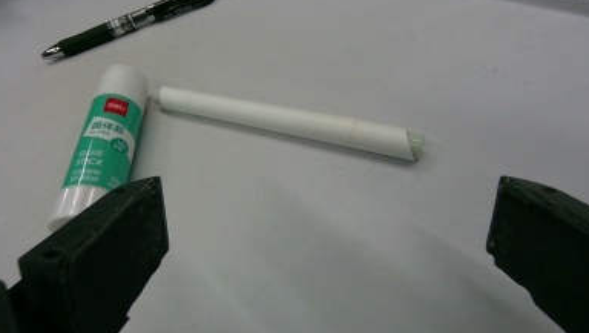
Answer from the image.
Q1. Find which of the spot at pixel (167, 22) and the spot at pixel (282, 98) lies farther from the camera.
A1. The spot at pixel (167, 22)

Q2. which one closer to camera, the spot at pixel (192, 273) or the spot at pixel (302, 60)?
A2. The spot at pixel (192, 273)

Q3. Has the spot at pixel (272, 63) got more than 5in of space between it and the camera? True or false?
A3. True

